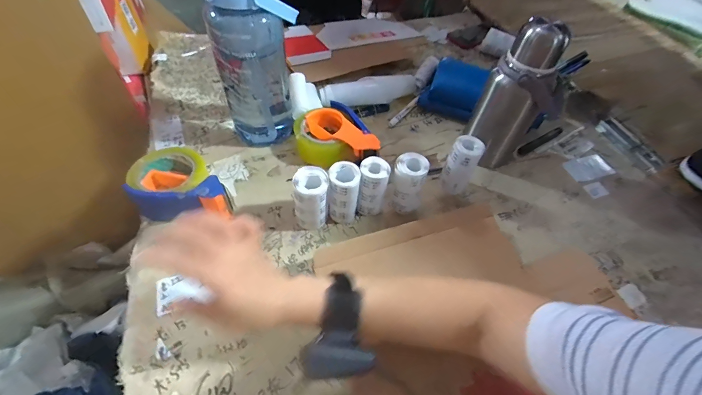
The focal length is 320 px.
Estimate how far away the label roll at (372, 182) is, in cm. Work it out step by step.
Edge pixels: (375, 156), (371, 215)
Actual size ~ 9.0 cm
Apparent size = sqrt((375 - 371)**2 + (215 - 156)**2) = 59 px
Depth = focal length * actual size / apparent size = 320 * 9.0 / 59 = 48.8 cm
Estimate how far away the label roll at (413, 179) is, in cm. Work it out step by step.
Edge pixels: (415, 152), (399, 213)
Actual size ~ 9.6 cm
Apparent size = sqrt((415 - 399)**2 + (213 - 152)**2) = 63 px
Depth = focal length * actual size / apparent size = 320 * 9.6 / 63 = 48.8 cm
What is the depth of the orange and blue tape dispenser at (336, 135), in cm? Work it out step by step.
Edge pixels: (295, 140), (379, 140)
Actual size ~ 15.1 cm
Apparent size = 379 - 295 = 84 px
Depth = focal length * actual size / apparent size = 320 * 15.1 / 84 = 57.5 cm
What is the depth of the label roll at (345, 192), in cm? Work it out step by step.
Edge pixels: (345, 160), (343, 224)
Actual size ~ 9.4 cm
Apparent size = sqrt((345 - 343)**2 + (224 - 160)**2) = 64 px
Depth = focal length * actual size / apparent size = 320 * 9.4 / 64 = 47.0 cm
